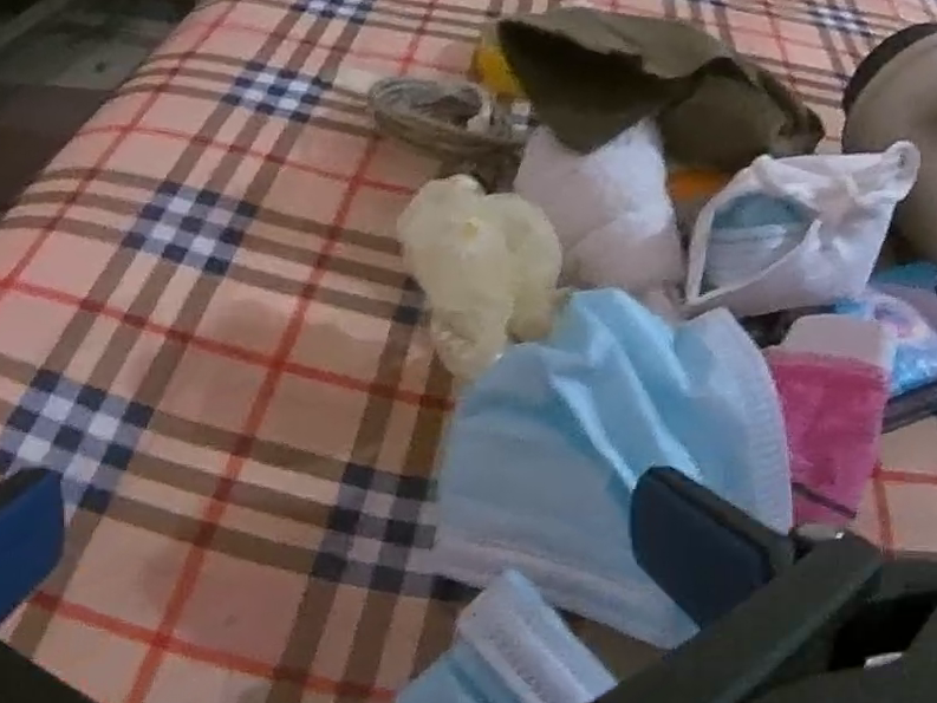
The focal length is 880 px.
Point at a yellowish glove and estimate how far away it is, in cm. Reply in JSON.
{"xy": [485, 261], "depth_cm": 24.5}
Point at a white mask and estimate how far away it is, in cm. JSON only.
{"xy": [792, 226], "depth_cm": 23.7}
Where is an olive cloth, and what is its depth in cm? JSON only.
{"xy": [638, 84], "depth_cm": 28.6}
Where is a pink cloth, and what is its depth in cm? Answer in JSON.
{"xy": [833, 427], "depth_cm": 20.8}
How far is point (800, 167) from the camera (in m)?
0.236
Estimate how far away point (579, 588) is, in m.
0.202
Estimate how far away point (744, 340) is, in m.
0.194
